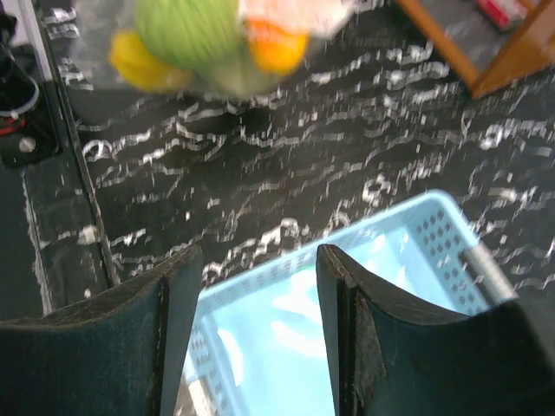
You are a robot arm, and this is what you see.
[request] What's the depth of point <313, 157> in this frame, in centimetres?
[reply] 44.8 centimetres.
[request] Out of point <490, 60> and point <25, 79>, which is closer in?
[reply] Point <25, 79>.
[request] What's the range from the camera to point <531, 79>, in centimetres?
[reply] 50.9 centimetres.
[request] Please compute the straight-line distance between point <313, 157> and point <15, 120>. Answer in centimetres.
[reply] 39.3 centimetres.
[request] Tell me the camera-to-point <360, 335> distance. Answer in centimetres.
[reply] 8.3 centimetres.
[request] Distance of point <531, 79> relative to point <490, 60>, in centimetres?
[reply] 6.6 centimetres.
